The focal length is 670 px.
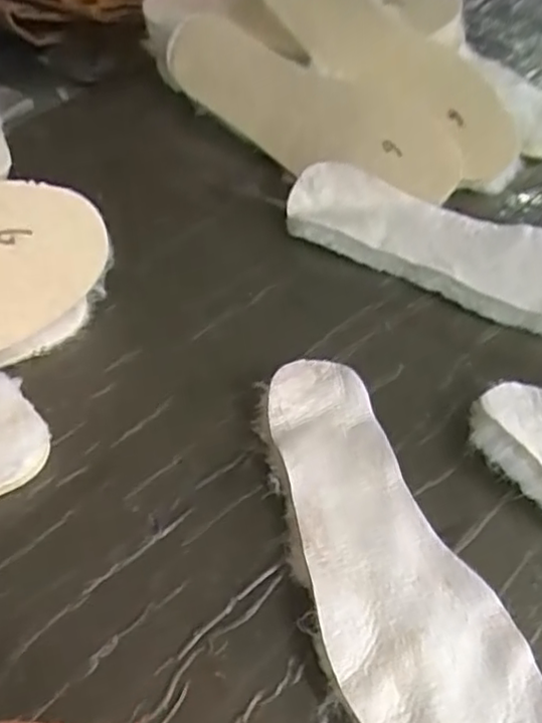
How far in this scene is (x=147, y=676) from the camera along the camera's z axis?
310 millimetres

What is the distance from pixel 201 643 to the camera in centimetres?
32.2

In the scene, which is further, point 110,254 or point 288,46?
point 288,46

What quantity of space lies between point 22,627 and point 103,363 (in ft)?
0.601

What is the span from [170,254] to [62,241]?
0.340 feet

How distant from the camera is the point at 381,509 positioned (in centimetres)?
36.5

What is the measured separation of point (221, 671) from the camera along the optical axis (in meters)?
0.314

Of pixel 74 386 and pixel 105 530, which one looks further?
pixel 74 386

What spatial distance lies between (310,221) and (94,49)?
0.362 metres

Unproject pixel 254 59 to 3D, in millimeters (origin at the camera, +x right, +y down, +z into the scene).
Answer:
(-15, -254, 618)

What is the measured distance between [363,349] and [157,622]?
23.2 cm

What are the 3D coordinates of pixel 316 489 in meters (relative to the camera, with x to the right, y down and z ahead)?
(0.025, 0.072, 0.369)

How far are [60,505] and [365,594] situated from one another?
17.8 centimetres

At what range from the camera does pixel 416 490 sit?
15.40 inches

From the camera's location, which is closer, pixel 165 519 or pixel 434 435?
pixel 165 519

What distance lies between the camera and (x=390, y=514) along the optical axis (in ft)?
1.194

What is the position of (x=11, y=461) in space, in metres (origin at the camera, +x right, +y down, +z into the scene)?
(-0.145, 0.056, 0.368)

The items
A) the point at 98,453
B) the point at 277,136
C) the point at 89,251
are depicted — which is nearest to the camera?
the point at 98,453

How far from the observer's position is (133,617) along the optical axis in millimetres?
330

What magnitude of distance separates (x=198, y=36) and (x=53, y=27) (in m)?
0.182

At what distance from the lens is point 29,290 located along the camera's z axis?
42.7 cm

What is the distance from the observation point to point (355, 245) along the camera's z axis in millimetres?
521

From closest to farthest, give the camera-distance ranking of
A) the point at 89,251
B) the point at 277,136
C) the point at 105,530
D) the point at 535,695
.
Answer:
the point at 535,695 → the point at 105,530 → the point at 89,251 → the point at 277,136
